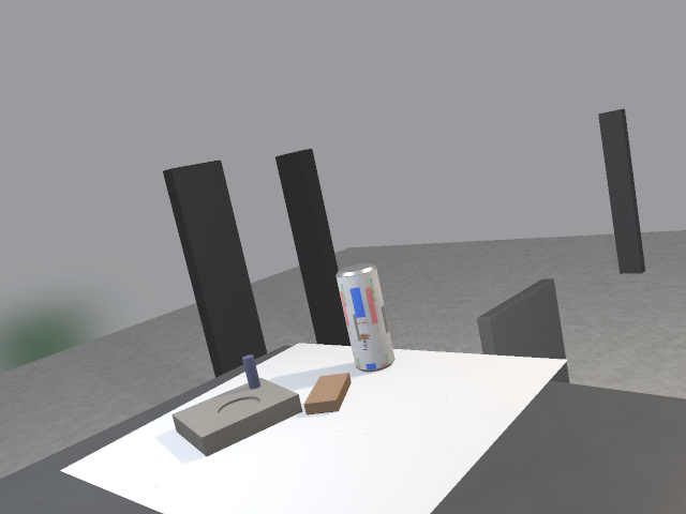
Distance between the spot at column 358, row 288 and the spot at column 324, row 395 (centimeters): 14.0
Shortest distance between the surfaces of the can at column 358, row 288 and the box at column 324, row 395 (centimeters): 3.1
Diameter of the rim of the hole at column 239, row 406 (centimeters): 5.0
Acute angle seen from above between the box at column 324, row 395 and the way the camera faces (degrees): 13
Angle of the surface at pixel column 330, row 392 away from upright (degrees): 90
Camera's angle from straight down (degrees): 81
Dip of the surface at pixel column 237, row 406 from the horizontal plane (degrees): 2
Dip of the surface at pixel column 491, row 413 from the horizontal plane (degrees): 0
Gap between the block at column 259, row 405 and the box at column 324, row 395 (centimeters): 0.7
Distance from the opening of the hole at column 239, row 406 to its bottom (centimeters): 0.3
